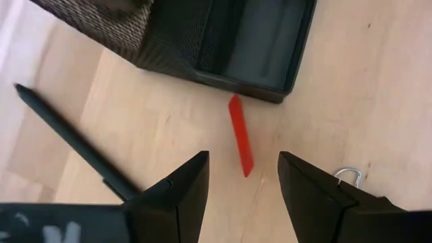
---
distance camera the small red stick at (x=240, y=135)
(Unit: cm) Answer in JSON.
{"estimate_cm": 14.8}
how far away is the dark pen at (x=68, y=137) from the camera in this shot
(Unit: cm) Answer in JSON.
{"estimate_cm": 16.1}
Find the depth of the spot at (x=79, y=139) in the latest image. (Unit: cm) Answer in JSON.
{"estimate_cm": 16.1}
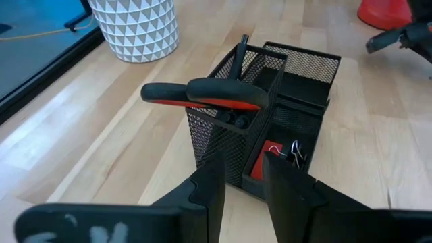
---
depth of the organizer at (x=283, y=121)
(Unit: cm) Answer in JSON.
{"estimate_cm": 26.8}
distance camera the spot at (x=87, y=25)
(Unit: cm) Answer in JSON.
{"estimate_cm": 235.7}
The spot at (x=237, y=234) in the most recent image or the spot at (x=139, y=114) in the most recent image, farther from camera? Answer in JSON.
{"estimate": "spot at (x=139, y=114) in the most recent image"}
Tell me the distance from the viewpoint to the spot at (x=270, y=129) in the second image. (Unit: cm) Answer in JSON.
{"estimate_cm": 26.5}
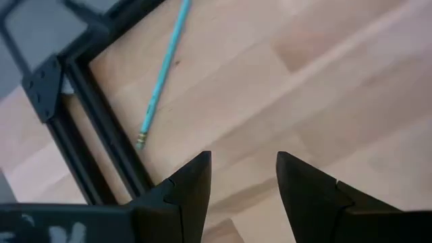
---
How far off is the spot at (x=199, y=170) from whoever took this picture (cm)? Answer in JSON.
{"estimate_cm": 8.1}
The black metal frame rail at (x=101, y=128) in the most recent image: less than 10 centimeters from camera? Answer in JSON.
{"estimate": false}
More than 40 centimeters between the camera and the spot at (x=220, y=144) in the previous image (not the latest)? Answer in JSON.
{"estimate": false}
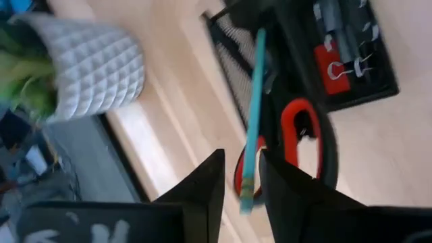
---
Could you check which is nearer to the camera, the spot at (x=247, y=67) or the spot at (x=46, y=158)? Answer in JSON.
{"estimate": "spot at (x=247, y=67)"}
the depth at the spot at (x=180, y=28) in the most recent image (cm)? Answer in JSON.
{"estimate_cm": 29.3}
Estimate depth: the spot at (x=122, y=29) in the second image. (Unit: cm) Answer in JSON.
{"estimate_cm": 33.5}
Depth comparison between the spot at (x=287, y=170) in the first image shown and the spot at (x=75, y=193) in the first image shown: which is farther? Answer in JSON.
{"estimate": "spot at (x=75, y=193) in the first image shown"}
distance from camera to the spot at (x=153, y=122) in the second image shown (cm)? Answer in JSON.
{"estimate_cm": 29.1}
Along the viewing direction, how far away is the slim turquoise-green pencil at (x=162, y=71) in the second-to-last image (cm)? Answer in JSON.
{"estimate_cm": 24.4}
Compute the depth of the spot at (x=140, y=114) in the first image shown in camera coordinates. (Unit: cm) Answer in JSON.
{"estimate_cm": 15.9}
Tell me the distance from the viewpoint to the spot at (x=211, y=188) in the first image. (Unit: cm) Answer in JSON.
{"estimate_cm": 14.8}
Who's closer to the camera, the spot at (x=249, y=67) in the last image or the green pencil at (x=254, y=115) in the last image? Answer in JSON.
{"estimate": "green pencil at (x=254, y=115) in the last image"}
